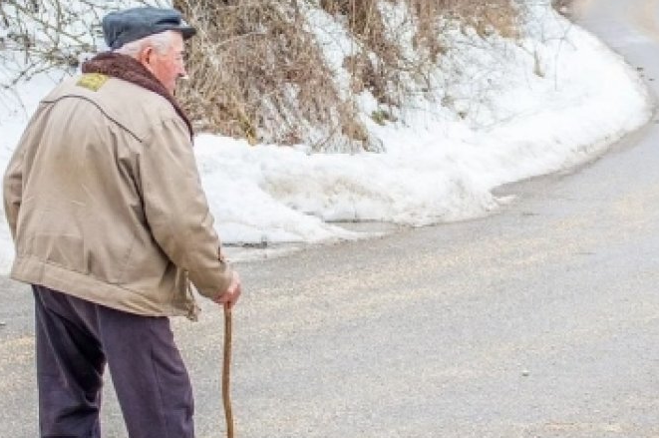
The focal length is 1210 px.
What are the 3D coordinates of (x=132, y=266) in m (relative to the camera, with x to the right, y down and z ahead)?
(-0.66, 0.16, 4.13)

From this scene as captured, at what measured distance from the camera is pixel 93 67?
424cm

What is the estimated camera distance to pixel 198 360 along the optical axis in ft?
21.7

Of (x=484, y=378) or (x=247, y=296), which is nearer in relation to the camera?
(x=484, y=378)

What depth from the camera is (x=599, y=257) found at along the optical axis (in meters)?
9.17

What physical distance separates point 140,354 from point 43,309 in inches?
16.7

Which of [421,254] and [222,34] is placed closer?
[421,254]

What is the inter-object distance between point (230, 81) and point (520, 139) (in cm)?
339

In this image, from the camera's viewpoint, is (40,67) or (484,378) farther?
(40,67)

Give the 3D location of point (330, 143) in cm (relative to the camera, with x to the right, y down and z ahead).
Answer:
(1, -81, 1298)

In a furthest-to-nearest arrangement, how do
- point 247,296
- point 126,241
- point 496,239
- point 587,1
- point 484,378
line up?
point 587,1, point 496,239, point 247,296, point 484,378, point 126,241

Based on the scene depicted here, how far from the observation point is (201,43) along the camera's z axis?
12.7 meters

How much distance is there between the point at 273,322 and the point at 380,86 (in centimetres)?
809

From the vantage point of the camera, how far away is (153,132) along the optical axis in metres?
4.09

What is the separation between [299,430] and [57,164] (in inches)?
81.9

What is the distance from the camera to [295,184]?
1029cm

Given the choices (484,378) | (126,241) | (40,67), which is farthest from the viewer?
(40,67)

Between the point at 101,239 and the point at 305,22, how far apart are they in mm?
10029

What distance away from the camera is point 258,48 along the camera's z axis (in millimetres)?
13184

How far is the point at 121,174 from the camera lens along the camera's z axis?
410 centimetres

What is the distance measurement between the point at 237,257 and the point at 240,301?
121 cm

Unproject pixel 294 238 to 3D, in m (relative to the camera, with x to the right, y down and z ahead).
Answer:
(-0.27, 0.15, 9.43)

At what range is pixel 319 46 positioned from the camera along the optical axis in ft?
45.3
